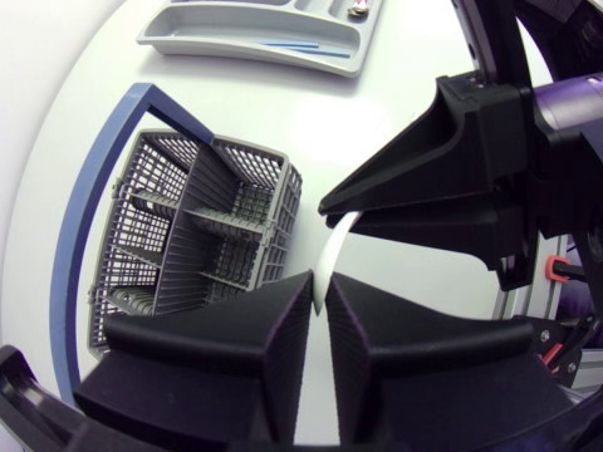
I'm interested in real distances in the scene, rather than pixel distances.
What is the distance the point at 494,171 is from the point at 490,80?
0.113 feet

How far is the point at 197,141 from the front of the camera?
0.200 meters

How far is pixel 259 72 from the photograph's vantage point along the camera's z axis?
0.353 metres

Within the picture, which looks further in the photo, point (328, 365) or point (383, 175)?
point (328, 365)

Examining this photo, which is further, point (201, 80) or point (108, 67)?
point (108, 67)

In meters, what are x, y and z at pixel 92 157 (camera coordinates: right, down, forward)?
(-0.103, -0.031, 0.109)

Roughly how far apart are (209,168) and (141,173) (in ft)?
0.247

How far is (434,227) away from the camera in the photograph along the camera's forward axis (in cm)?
10.6

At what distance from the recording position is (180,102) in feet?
1.179

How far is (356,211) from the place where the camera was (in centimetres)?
11.6

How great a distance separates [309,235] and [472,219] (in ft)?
0.733

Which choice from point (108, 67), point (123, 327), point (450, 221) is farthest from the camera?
point (108, 67)

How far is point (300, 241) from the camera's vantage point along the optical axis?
0.312 metres

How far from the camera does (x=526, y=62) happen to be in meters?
0.061

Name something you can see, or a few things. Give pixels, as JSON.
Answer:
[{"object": "white utensil", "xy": [336, 251]}]

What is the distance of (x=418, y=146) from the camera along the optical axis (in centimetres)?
10.2

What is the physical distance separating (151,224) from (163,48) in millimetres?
294

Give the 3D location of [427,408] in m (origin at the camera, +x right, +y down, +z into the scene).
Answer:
(0.017, 0.026, 0.031)
